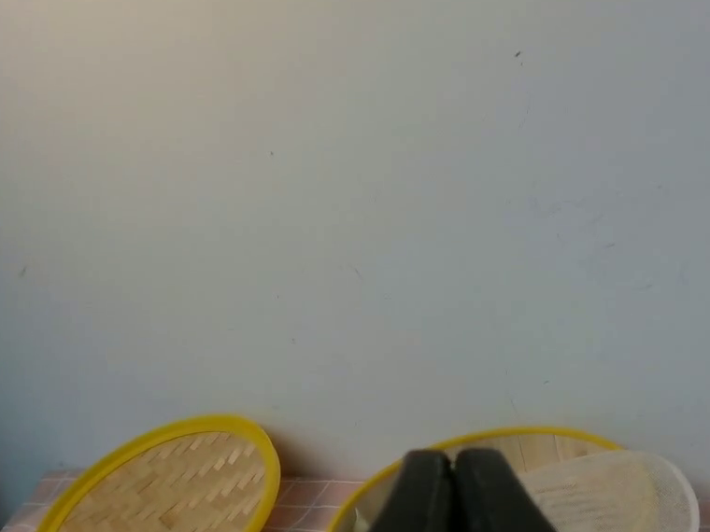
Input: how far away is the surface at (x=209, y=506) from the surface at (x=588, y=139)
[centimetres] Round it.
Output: ~50cm
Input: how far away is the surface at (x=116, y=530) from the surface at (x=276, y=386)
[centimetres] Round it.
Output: ~20cm
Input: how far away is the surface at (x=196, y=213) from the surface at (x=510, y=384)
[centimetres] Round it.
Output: ~33cm
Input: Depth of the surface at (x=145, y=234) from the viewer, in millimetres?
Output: About 859mm.
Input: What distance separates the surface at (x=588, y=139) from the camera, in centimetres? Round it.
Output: Somewhere near 62cm.
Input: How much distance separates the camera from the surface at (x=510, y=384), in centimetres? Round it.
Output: I'd estimate 74cm.
